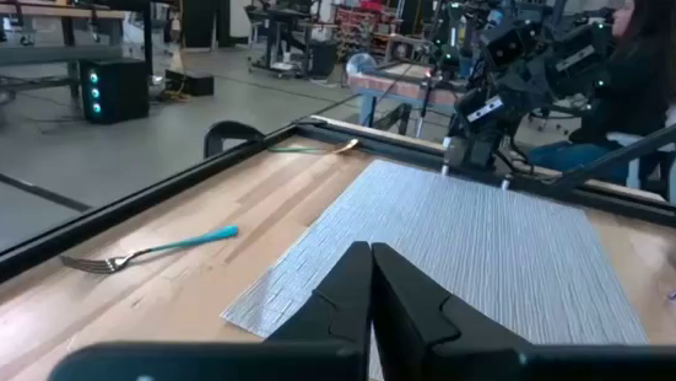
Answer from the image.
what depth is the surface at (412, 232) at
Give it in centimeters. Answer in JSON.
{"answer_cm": 53.1}
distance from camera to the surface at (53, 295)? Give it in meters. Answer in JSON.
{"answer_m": 0.362}
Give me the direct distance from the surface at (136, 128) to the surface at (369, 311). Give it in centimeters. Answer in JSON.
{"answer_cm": 354.7}
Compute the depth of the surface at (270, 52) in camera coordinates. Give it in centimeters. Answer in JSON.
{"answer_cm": 502.2}
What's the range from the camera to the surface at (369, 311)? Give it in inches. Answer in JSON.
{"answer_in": 2.9}
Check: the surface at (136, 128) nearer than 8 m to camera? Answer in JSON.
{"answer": true}
